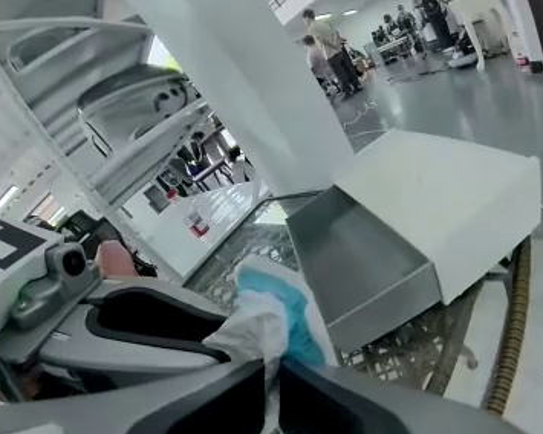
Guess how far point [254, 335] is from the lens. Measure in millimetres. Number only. 110
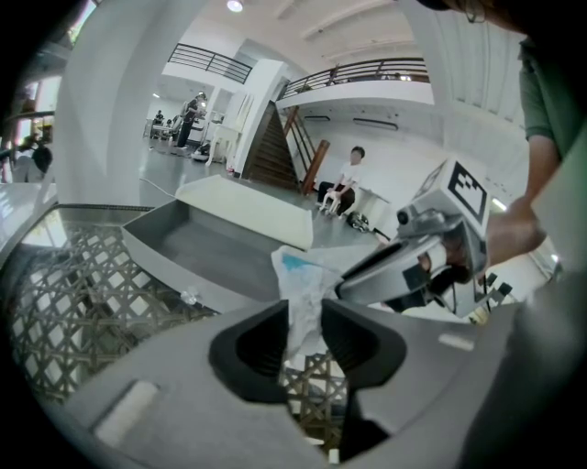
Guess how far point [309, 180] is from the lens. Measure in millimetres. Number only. 3133
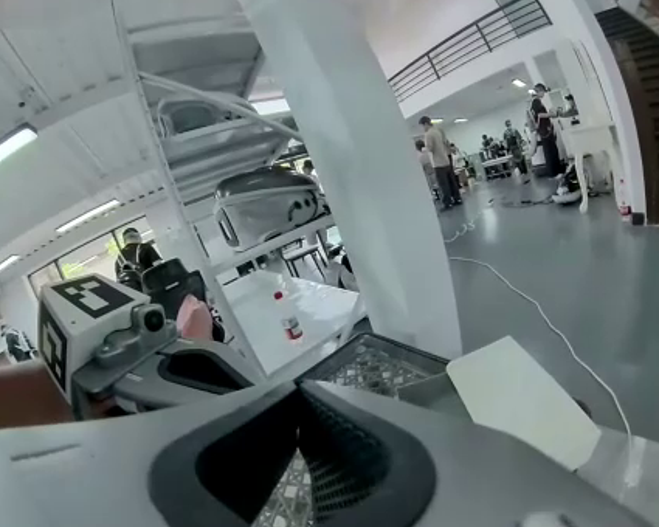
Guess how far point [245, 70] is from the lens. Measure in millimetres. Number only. 971
